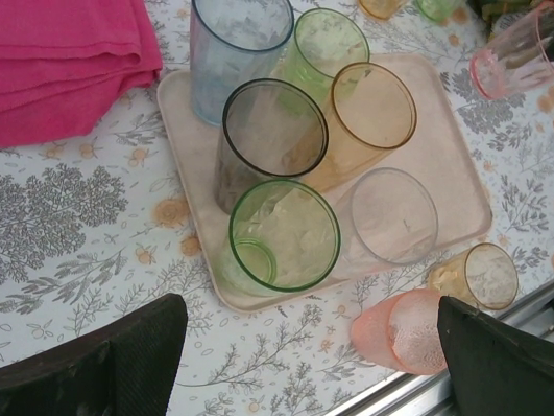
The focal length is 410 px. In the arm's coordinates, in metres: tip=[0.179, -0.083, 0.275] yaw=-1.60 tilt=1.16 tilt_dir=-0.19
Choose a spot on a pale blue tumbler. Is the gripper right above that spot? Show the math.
Pale blue tumbler: at (240, 37)
Where the gripper would land: (217, 338)
Gap right in the image ≈ -0.010 m, ignoring height (the point only appears right of the landing spot because of the viewpoint)
Gap up in the image ≈ 0.246 m
Image right, in the arm's axes = (cos(yaw), sin(yaw)) = (cos(-1.60), sin(-1.60)) = (-0.029, -1.000)
Image up, in the arm's axes = (-sin(yaw), cos(yaw)) = (1.000, -0.029)
Move = gap right × image right + gap up × image up = -0.010 × (-0.029, -1.000) + 0.246 × (1.000, -0.029) = (0.246, 0.003) m
Target = tip + move = (0.179, -0.083) + (0.246, 0.003) = (0.425, -0.080) m
Distance to move = √(0.246² + 0.003²) = 0.246 m
Lined up (within 0.02 m)? 0.246 ≥ 0.02, so no
